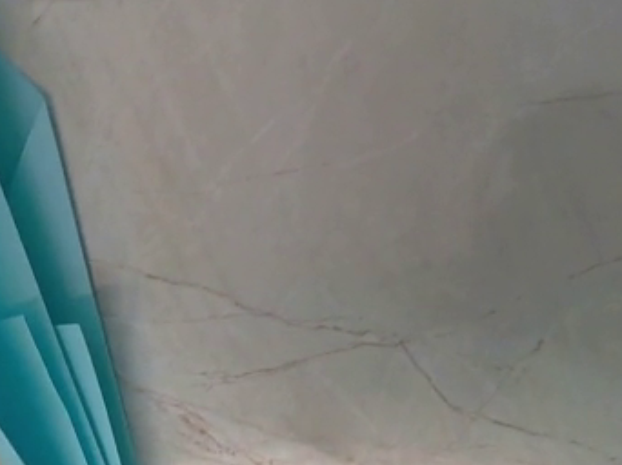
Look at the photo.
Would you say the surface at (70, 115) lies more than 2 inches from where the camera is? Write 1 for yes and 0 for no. 1
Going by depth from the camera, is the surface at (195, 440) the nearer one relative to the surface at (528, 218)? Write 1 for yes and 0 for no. 0
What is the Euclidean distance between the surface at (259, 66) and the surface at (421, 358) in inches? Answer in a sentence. The distance from the surface at (259, 66) to the surface at (421, 358) is 2.4 inches.
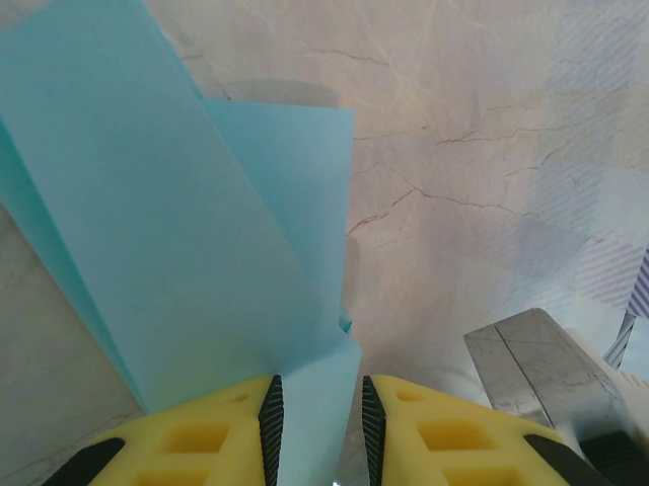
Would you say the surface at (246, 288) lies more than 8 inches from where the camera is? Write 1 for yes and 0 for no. 0
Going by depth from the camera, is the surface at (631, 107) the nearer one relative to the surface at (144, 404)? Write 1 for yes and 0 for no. 0
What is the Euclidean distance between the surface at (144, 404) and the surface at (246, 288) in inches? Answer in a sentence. The distance from the surface at (144, 404) to the surface at (246, 288) is 1.2 inches.
